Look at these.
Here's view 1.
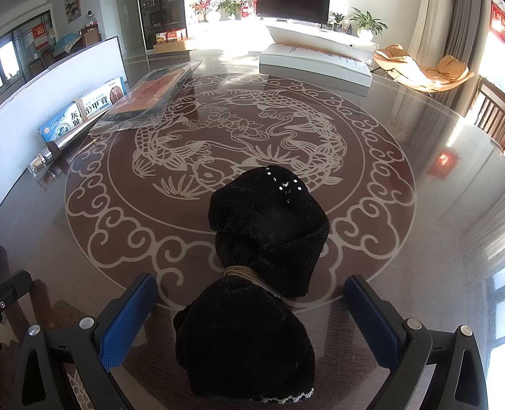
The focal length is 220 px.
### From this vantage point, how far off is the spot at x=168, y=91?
The spot at x=168, y=91 sits about 240 mm away.

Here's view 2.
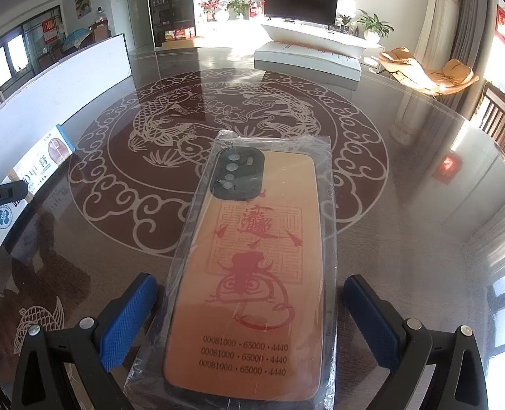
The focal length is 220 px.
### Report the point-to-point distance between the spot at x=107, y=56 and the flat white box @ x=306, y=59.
My estimate is 376 mm.

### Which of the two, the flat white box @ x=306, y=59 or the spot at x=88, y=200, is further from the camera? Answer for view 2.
The flat white box @ x=306, y=59 is further.

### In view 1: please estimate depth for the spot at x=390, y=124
Its depth is about 232 mm.

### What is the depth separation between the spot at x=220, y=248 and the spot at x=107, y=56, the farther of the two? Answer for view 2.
My estimate is 171 mm.

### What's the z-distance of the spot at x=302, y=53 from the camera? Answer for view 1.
I'd estimate 337 mm.

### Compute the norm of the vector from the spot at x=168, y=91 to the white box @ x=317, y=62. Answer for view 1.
About 256 mm apart.

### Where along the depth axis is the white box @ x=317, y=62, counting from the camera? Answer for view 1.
318 mm from the camera.

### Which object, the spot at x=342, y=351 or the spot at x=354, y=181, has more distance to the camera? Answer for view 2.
I think the spot at x=354, y=181.

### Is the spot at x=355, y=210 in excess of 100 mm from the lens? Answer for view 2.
Yes.

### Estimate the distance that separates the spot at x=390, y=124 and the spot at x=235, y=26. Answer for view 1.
2883 mm or so.

